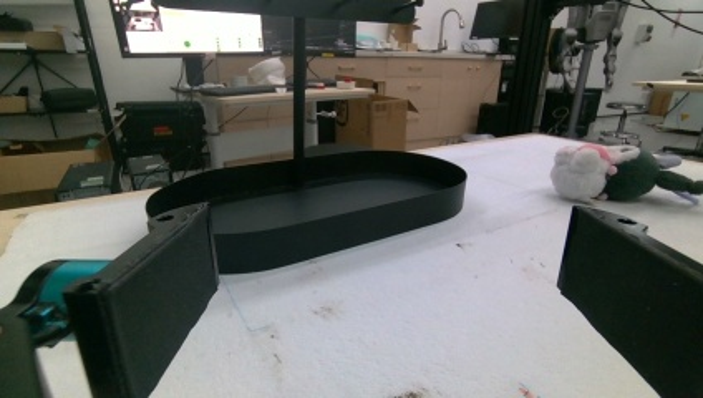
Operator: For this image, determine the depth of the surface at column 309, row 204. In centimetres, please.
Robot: 35.1 cm
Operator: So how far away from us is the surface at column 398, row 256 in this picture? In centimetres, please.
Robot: 26.0 cm
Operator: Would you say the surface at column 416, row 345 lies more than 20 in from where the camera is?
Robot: no
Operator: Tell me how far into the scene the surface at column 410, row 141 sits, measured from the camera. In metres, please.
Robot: 3.034 m
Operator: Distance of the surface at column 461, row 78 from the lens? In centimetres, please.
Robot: 307.8 cm
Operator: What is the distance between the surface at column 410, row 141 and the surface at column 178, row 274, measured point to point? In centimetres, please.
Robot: 304.7 cm
